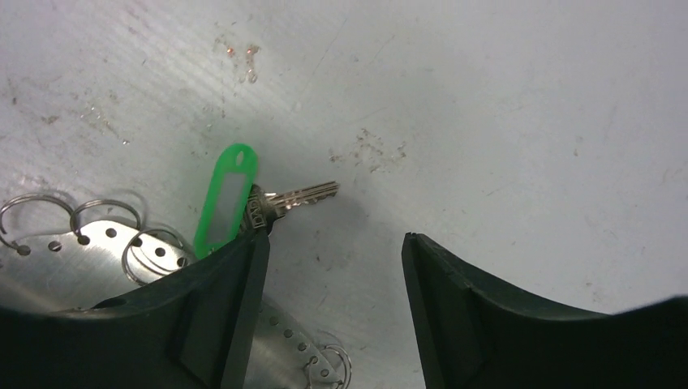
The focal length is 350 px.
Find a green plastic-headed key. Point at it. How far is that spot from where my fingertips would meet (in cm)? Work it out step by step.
Where the fingertips would meet: pixel (334, 237), depth ≈ 14.9 cm
Green plastic-headed key: pixel (237, 161), depth ≈ 14.8 cm
Forward = object depth - fingertip depth = 14.8 - 14.9 = -0.1 cm
Right of the fingertips ≈ -4.1 cm
Down from the fingertips ≈ -3.2 cm
Distance = sqrt(forward^2 + right^2 + down^2) = sqrt((-0.1)^2 + (-4.1)^2 + (-3.2)^2) = 5.2 cm
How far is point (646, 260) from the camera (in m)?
0.236
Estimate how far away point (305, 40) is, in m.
0.149
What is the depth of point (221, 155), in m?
0.147
